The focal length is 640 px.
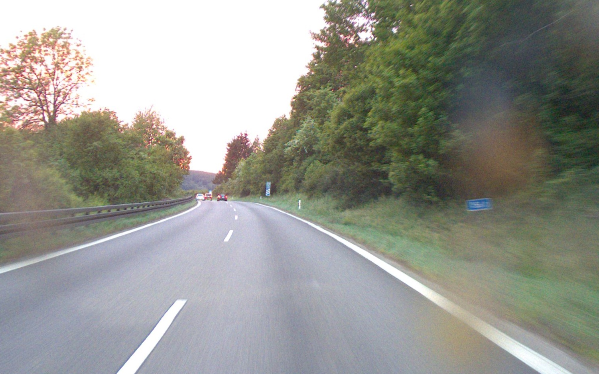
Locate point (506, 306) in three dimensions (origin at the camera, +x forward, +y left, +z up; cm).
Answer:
(872, -279, -154)

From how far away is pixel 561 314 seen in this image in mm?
7659

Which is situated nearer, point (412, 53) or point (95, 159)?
point (412, 53)

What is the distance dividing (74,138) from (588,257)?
50579 mm

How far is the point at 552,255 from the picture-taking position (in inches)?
454

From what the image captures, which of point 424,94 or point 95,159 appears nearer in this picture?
point 424,94

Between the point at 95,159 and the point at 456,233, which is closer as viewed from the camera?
the point at 456,233

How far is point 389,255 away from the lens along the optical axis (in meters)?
16.3

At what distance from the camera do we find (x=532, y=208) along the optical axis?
17.8 meters

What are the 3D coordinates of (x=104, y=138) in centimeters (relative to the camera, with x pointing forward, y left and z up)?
(5707, 1731, 411)

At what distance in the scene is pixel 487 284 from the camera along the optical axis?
9.92 meters

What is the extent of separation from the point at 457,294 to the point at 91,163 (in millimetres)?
49886

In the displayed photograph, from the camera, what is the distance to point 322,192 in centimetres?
5956

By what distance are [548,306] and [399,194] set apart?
26745 millimetres

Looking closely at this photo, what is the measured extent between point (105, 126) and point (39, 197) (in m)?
19.5

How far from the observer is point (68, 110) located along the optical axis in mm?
61950

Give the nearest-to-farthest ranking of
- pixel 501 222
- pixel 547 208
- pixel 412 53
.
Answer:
1. pixel 547 208
2. pixel 501 222
3. pixel 412 53

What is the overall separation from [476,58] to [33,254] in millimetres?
16853

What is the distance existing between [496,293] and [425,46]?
16.4 metres

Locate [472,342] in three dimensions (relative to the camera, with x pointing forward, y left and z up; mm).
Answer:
(6716, -1801, -1547)

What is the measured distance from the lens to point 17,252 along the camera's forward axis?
14.8 meters

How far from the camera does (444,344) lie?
259 inches

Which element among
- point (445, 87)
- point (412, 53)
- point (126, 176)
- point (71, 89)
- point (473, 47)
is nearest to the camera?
point (473, 47)
